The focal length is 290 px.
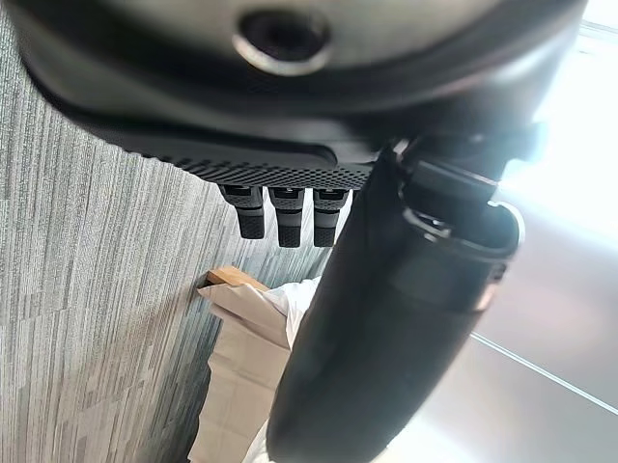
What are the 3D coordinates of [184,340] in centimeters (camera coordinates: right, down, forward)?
(-52.6, 37.3, 112.1)

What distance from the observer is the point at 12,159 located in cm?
47.0

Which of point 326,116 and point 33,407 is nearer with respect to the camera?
point 326,116

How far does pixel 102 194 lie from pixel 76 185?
0.051 meters

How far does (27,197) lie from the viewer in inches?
20.28

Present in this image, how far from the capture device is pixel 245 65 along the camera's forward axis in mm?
46

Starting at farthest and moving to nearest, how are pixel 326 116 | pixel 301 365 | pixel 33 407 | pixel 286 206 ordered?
pixel 33 407 → pixel 286 206 → pixel 301 365 → pixel 326 116

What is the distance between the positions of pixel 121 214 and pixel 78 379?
0.524m

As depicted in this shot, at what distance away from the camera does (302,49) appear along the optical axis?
44mm

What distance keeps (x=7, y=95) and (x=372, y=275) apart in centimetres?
66.5

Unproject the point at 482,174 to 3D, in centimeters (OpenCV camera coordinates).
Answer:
(3.2, -1.4, 5.8)

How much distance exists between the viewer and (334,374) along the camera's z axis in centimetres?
6.6

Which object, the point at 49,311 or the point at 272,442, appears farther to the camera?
the point at 49,311

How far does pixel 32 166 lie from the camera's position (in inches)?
19.58

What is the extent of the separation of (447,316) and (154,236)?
2.829 feet

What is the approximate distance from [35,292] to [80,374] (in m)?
0.341

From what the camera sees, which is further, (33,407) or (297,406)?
(33,407)

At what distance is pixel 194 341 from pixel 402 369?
1.286m

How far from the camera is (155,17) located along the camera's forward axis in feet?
0.131

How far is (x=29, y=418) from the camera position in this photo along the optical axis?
29.58 inches

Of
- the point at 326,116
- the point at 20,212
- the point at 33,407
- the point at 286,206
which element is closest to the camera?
the point at 326,116

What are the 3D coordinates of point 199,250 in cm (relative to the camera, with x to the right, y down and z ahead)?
(-39.2, 2.2, 93.2)

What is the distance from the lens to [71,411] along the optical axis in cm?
86.1
